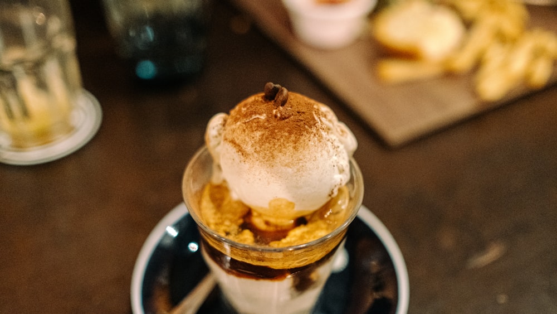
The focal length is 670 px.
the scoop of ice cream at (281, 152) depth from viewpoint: 28.6 centimetres
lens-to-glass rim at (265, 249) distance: 27.5 centimetres
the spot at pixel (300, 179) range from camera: 29.0 centimetres
